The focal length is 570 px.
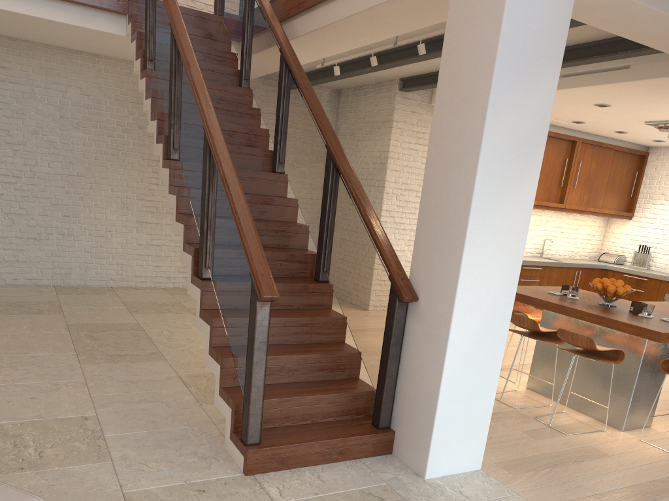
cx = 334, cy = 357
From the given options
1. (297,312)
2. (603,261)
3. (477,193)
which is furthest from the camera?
(603,261)

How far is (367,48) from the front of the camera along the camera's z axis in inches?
234

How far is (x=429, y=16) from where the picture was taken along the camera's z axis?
4.10 meters

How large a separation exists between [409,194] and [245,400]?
215 inches

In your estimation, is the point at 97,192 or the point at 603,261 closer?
the point at 97,192

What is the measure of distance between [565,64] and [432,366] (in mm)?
3594

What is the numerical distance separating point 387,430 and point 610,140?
24.3 ft

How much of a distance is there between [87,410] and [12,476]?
3.01ft

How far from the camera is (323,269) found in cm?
425

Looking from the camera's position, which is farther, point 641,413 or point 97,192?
point 97,192

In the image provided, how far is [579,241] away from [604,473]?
6.93 metres

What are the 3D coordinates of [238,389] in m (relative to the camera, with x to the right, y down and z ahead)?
(-0.60, 0.21, 3.52)

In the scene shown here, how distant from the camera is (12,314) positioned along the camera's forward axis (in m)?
5.93

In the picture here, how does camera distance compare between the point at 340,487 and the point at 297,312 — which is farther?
the point at 297,312

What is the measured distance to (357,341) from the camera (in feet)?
12.8

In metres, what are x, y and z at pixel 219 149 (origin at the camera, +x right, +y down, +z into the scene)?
(-0.70, -1.27, 3.49)

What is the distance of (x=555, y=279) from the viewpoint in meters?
8.80

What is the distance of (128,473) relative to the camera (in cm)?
309

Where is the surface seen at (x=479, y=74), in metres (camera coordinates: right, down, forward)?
(0.73, -1.42, 2.86)

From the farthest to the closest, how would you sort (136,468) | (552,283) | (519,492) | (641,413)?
(552,283) > (641,413) > (519,492) > (136,468)

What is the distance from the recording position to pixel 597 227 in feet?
32.1

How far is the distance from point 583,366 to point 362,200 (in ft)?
8.12

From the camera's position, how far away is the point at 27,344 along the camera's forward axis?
16.5ft
